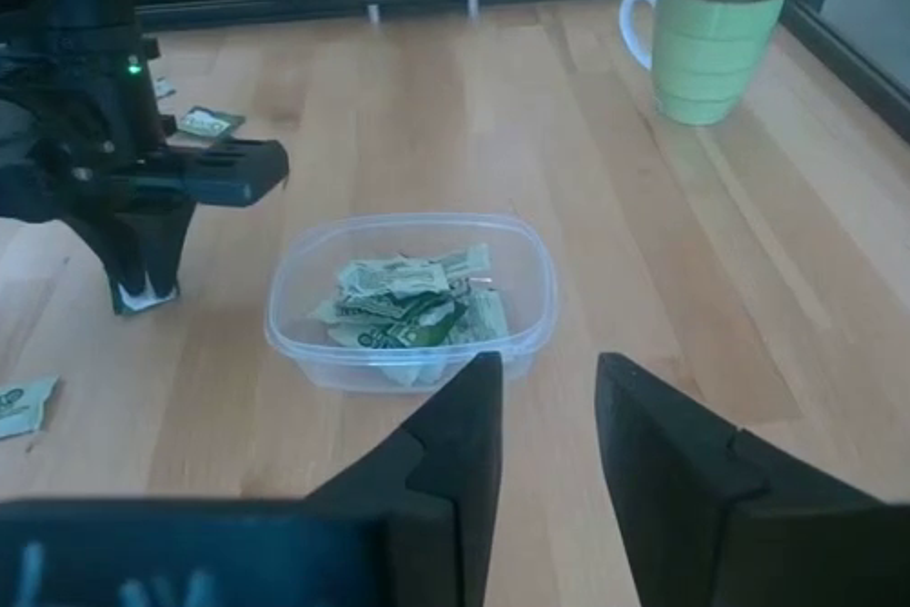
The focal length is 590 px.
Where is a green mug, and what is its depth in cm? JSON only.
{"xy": [716, 2], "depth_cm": 39.8}
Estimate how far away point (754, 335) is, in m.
0.33
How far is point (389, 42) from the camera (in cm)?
58.9
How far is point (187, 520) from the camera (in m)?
0.03
